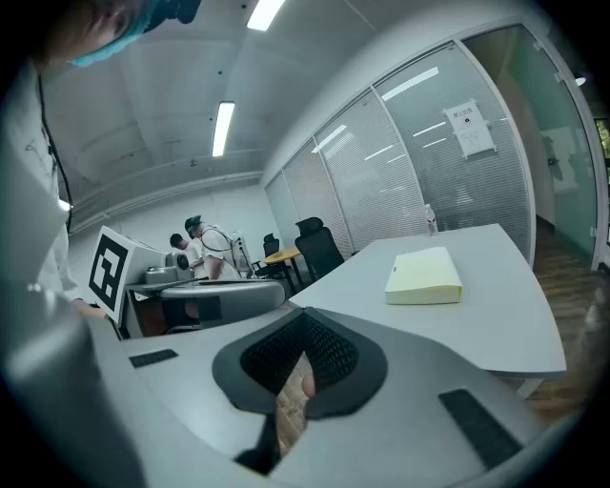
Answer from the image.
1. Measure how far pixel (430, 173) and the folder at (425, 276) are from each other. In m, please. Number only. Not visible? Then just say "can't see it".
1.258
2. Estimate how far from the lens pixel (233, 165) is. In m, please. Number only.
2.980
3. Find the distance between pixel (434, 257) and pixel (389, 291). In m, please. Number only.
0.262
